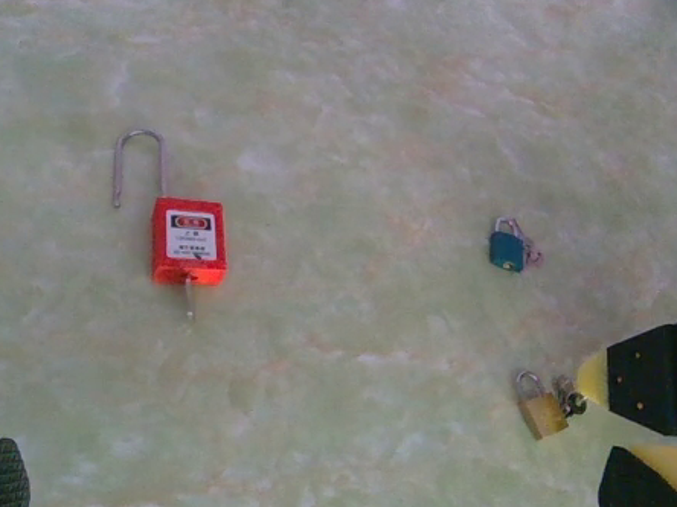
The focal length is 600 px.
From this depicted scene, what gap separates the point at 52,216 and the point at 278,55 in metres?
0.216

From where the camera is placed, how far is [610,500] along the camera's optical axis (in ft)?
0.331

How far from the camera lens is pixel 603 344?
45.0 cm

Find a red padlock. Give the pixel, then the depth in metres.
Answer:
(188, 239), 0.328 metres

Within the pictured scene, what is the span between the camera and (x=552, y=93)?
57.6 cm

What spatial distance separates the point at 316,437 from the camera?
328mm

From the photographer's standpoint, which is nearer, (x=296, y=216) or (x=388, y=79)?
(x=296, y=216)

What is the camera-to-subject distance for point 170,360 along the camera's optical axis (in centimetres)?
31.5

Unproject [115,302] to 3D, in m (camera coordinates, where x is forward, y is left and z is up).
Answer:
(0.317, 0.121, -0.026)

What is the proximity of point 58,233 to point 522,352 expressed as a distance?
30.5 centimetres

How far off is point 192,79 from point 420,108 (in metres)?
0.185

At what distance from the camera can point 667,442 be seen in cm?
43.0

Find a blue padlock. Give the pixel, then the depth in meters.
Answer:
[508,247], 0.444 meters

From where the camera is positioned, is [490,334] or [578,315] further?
[578,315]

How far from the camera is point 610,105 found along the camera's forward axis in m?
0.609

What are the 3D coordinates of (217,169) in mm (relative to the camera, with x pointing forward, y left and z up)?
(383, 78, 54)

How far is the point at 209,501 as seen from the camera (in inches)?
11.47

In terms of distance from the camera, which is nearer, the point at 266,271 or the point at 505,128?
the point at 266,271

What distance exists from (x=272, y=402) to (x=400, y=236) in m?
0.153
